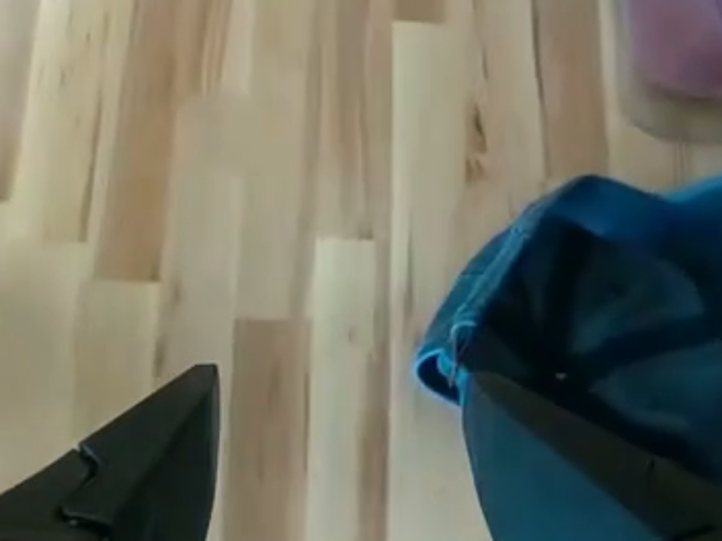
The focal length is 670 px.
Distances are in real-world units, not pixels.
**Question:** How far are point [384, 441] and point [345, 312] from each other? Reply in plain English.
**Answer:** Around 2.9 in.

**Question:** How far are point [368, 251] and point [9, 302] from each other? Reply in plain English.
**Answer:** Around 8.1 in.

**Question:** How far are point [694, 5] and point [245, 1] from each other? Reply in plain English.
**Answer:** Around 10.8 in.

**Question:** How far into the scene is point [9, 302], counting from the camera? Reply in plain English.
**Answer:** About 14.0 in.

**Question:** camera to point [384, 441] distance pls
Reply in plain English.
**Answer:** I'd estimate 14.3 in.

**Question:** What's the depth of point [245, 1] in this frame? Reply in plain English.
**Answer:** Estimated at 16.3 in.

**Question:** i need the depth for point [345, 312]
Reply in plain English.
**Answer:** Roughly 14.9 in.

